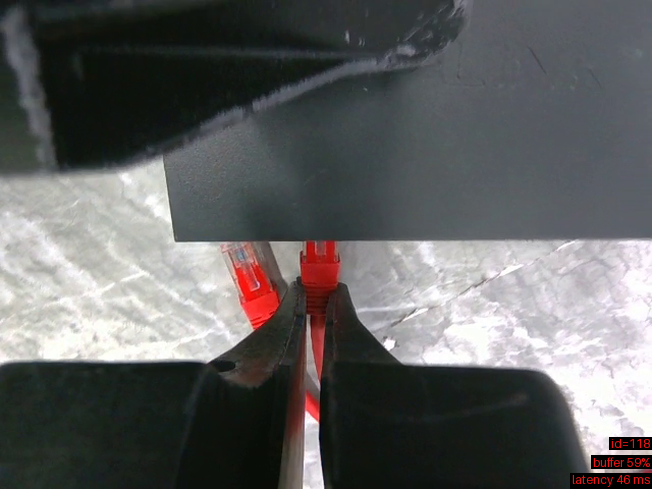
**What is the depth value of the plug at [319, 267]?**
5.3 in

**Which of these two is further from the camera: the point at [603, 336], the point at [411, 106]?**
The point at [603, 336]

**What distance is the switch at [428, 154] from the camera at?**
4.3 in

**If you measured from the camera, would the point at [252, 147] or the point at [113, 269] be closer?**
The point at [252, 147]

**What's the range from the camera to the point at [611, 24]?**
3.9 in

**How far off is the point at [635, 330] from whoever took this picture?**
6.8 in

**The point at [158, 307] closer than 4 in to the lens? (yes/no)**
No

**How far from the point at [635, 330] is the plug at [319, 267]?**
5.7 in

